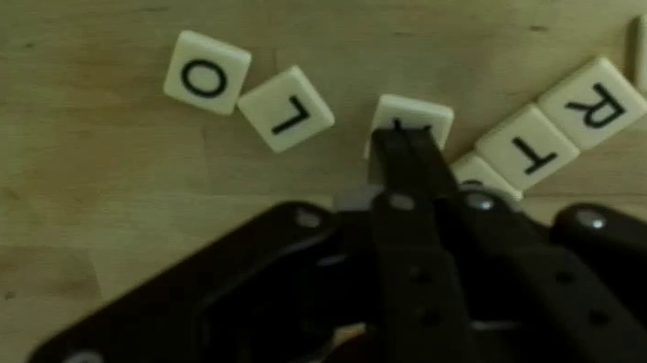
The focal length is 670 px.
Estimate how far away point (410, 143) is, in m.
0.157
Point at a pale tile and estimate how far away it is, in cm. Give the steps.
Location: (285, 109)
Opposite edges: (255, 128), (317, 93)
Span in the image = sqrt((317 - 255)**2 + (128 - 93)**2) = 71 px
Actual span ~ 1.9 cm
Distance from the camera = focal length * actual span / span in the image = 670 * 1.9 / 71 = 17.9 cm
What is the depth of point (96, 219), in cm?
20.3
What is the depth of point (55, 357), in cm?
8.7
